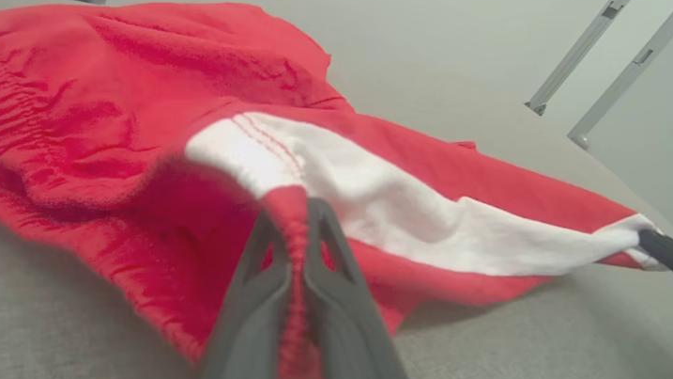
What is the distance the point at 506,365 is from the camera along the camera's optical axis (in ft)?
0.719

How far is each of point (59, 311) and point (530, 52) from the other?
1081 millimetres

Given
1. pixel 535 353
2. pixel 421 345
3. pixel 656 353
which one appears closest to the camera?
pixel 421 345

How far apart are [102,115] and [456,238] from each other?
163mm

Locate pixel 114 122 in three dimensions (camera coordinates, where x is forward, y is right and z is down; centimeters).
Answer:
(17.3, -8.6, -2.6)

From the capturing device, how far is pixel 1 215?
0.140 metres

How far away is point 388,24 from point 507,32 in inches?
11.56

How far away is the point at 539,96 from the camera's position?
114.7cm

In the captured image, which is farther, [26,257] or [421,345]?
[421,345]

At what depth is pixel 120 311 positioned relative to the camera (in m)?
0.152

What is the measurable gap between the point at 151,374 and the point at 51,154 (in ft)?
0.269

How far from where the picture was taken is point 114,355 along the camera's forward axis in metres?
0.142

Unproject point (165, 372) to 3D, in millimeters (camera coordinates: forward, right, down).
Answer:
(146, -55, 59)

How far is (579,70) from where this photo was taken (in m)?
1.115

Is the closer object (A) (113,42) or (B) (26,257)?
(B) (26,257)

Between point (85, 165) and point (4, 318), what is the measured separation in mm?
54

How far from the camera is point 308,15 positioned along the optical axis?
735 millimetres

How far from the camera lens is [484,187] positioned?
0.822 ft

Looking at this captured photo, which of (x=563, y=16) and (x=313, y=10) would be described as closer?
(x=313, y=10)

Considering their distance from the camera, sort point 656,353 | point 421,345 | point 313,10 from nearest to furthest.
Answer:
point 421,345
point 656,353
point 313,10

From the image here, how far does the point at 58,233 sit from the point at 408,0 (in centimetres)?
77.3

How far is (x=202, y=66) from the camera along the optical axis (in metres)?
0.234

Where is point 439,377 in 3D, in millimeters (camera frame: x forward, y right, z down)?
(196, 43, 79)
